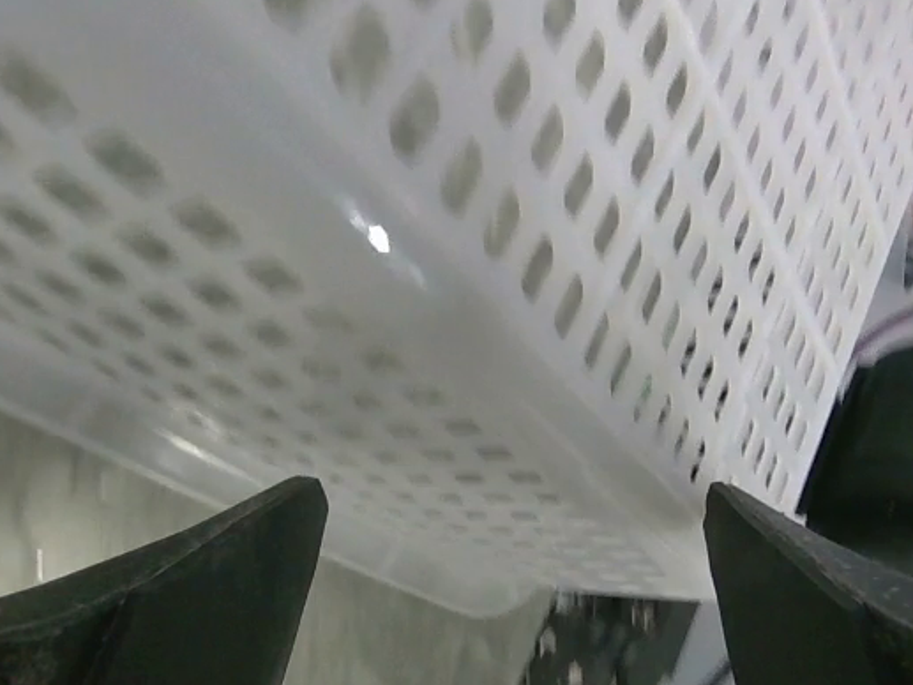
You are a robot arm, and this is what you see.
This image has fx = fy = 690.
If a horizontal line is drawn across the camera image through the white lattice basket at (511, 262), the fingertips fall below it.
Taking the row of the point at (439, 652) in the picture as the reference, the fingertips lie above it.
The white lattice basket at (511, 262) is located 6.3 cm from the end effector's fingertips.
